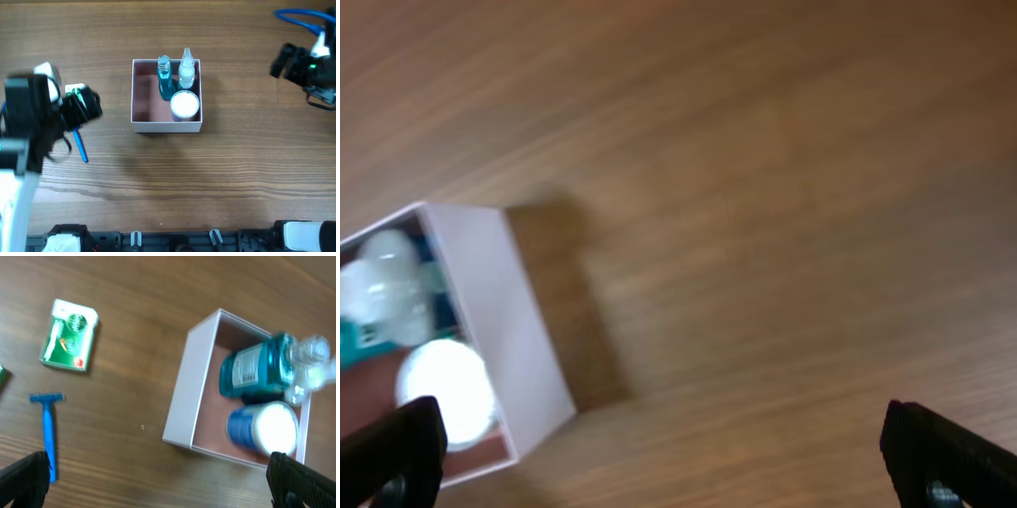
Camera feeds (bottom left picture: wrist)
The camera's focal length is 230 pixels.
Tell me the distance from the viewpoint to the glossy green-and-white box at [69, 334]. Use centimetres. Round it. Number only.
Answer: 30
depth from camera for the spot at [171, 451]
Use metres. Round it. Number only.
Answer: 0.35
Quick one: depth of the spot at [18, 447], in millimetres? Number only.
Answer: 278
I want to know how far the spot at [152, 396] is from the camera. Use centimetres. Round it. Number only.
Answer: 36
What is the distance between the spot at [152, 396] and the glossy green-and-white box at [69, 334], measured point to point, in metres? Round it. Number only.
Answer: 0.15
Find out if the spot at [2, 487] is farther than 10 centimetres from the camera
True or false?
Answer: False.
